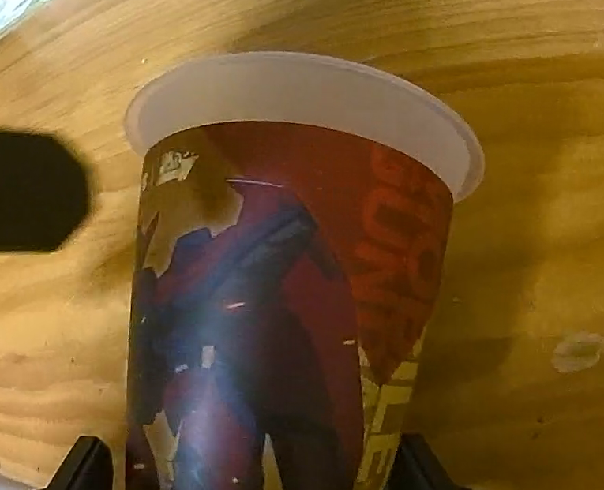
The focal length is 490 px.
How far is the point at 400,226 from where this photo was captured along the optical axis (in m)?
0.088

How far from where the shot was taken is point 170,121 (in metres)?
0.091

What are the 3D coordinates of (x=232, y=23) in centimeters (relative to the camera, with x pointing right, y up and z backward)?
(-3.4, 12.1, -24.3)

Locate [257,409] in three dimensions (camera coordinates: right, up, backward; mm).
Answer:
(-7, -27, -78)

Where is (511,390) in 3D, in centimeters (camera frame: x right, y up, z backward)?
(5.8, -3.8, -12.0)

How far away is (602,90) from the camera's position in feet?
0.486

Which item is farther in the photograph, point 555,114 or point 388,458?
point 555,114

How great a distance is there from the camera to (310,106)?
0.083 meters

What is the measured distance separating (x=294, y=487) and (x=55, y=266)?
183 millimetres

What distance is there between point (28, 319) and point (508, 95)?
0.753 ft

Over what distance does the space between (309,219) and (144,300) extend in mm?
36

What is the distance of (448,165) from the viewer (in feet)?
0.323

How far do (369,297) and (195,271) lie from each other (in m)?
0.031

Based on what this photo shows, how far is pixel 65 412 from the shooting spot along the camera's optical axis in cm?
17.3

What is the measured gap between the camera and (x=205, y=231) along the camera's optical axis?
83 mm

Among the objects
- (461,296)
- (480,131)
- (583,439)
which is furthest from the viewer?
(480,131)

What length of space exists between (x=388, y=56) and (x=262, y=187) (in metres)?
0.135

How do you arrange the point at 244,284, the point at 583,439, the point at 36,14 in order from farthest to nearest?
1. the point at 36,14
2. the point at 583,439
3. the point at 244,284

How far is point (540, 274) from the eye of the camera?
131 millimetres

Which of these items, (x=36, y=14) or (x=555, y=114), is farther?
(x=36, y=14)

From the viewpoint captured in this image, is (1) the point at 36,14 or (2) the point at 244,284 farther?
(1) the point at 36,14

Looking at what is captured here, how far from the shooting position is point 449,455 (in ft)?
0.390

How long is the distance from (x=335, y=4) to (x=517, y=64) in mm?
96
